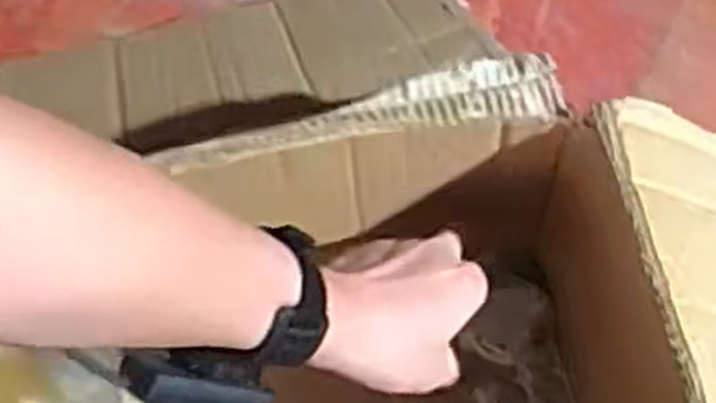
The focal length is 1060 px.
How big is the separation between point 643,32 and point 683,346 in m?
0.41

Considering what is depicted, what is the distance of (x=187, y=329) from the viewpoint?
440 millimetres

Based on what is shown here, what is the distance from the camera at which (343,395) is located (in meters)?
0.74

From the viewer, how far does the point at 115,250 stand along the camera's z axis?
0.38 m

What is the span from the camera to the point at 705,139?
636 mm

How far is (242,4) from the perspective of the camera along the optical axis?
879mm

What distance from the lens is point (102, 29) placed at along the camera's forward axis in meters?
0.89

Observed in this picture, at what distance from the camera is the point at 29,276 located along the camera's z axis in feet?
1.18

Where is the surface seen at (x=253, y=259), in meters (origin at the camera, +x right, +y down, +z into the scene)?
(-0.043, 0.024, 0.450)

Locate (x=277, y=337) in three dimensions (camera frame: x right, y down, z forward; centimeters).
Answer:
(-3.5, 6.1, 48.4)

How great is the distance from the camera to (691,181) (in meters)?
0.60

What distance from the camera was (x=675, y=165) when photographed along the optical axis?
595mm

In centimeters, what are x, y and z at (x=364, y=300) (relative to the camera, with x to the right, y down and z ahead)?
(0.4, 5.1, 55.0)

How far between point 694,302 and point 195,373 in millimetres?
255
